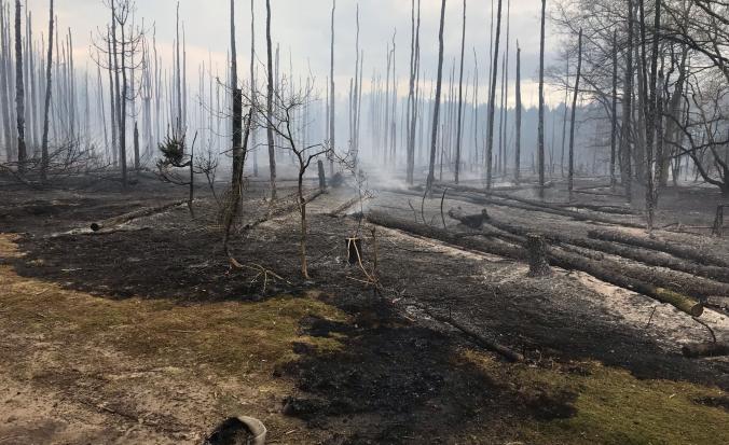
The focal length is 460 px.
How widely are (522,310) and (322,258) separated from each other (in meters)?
4.08

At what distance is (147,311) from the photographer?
5.79m

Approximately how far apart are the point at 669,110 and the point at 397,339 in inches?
868

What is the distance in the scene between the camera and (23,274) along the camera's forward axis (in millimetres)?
7039

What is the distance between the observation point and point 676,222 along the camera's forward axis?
13.7 metres

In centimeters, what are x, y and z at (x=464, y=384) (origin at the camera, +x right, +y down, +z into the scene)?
(93, 151, 428)

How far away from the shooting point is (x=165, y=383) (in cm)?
410

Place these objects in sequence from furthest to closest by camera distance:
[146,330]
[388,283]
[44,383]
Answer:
[388,283] > [146,330] > [44,383]

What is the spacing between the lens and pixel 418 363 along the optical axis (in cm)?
471

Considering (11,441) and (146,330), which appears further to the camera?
(146,330)

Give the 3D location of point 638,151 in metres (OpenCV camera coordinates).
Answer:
(13.94, -3.61, 23.36)

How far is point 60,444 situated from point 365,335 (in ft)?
9.99

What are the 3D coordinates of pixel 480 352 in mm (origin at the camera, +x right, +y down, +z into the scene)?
(1251, 1408, 4965)

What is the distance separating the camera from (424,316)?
20.1 ft

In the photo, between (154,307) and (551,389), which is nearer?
(551,389)

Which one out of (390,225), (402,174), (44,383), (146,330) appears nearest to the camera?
(44,383)

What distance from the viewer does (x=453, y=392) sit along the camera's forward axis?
4133 millimetres

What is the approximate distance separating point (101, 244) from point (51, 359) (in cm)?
552

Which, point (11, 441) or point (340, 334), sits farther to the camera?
point (340, 334)

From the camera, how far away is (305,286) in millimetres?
7254

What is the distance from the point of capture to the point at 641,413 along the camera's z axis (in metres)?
3.83

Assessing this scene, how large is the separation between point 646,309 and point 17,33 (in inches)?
926

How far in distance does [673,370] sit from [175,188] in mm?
20953
